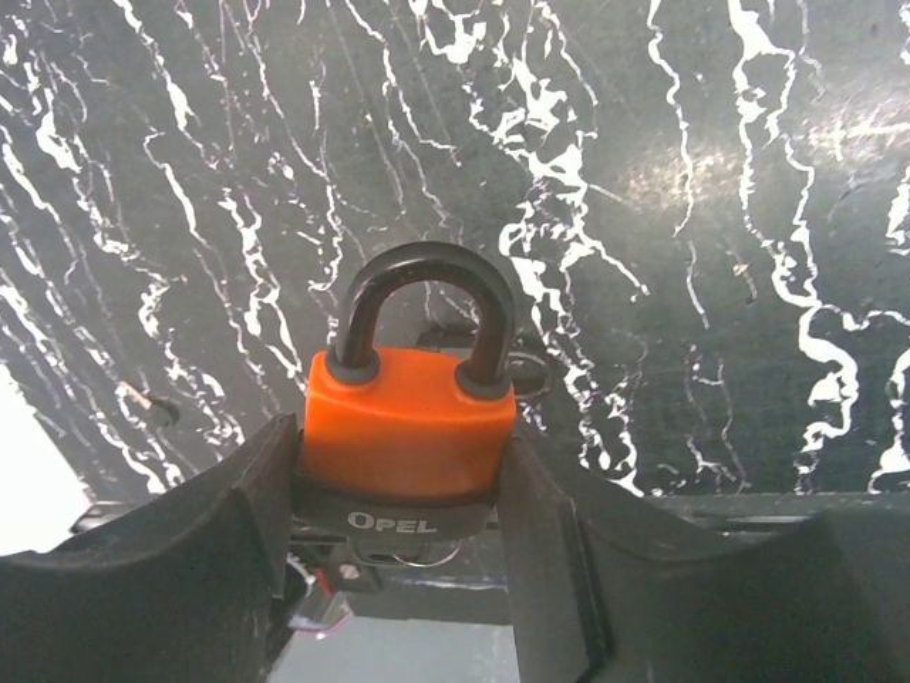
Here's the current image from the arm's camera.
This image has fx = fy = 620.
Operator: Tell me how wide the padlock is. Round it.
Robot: 4 centimeters
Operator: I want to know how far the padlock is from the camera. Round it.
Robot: 12 centimeters
